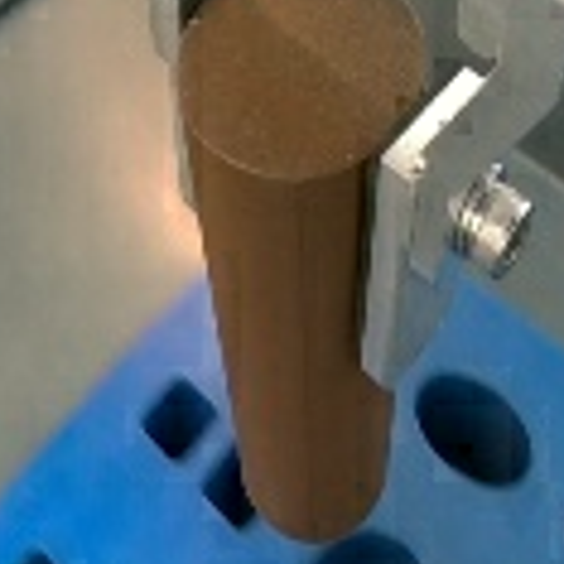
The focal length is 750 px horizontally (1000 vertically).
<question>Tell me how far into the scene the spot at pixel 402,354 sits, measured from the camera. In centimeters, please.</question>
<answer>13.2 centimeters.</answer>
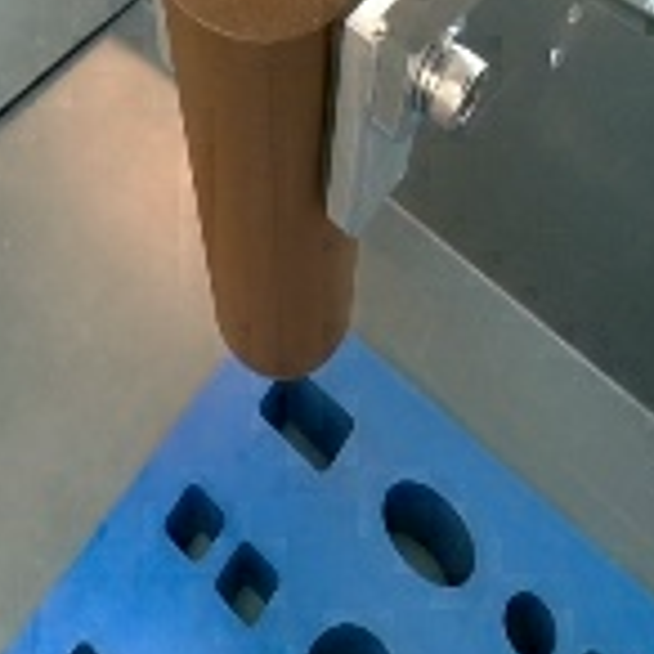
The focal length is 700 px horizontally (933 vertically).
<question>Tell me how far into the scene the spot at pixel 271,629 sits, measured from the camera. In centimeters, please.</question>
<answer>31.3 centimeters.</answer>
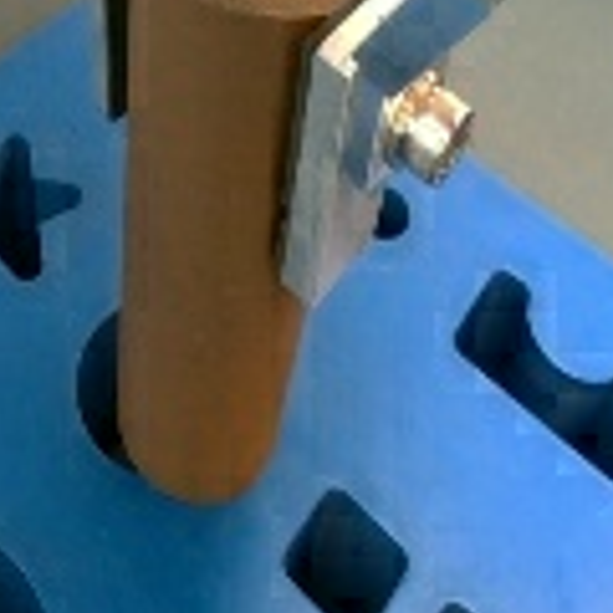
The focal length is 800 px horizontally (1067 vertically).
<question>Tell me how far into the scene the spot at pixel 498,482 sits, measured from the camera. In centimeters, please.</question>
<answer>20.5 centimeters.</answer>
